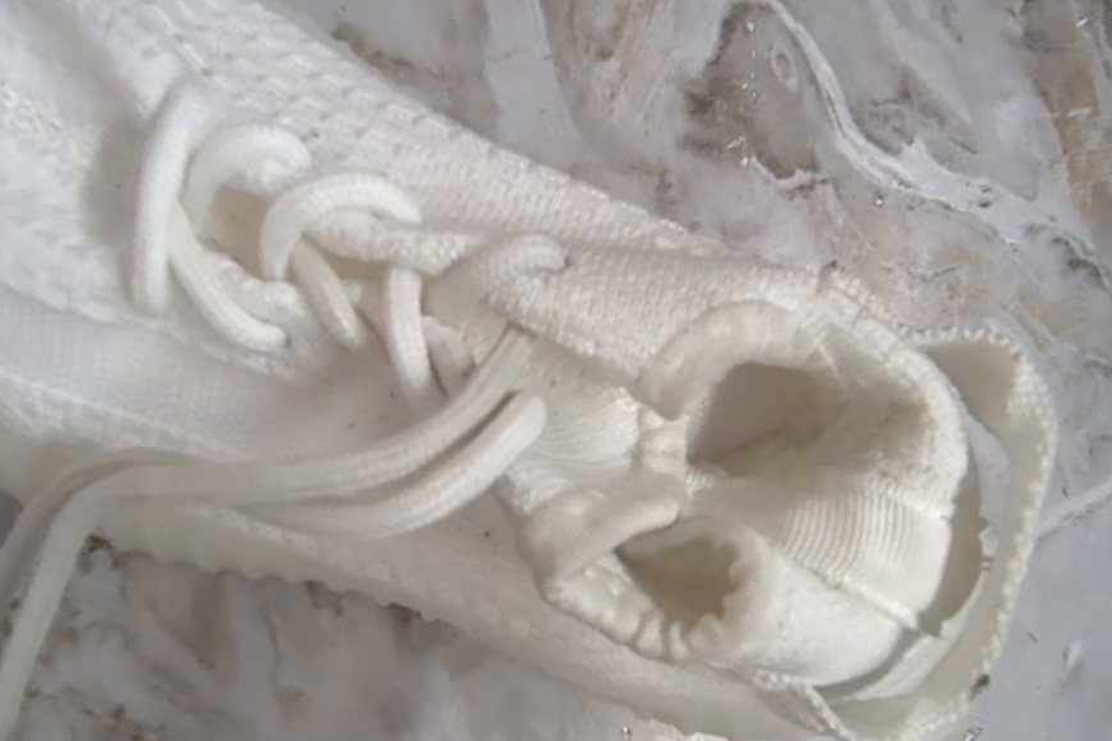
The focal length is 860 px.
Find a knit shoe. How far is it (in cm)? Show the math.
Pixel: (78, 199)
Edges: (145, 550), (382, 79)
Span in the image = √((382 − 145)² + (550 − 79)²) = 527 px
True span ≈ 8.4 cm
Depth = focal length × true span ÷ span in the image = 860 × 8.4 ÷ 527 = 13.7 cm
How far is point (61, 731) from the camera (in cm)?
16.1
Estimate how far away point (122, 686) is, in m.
0.163
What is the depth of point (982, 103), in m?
0.194
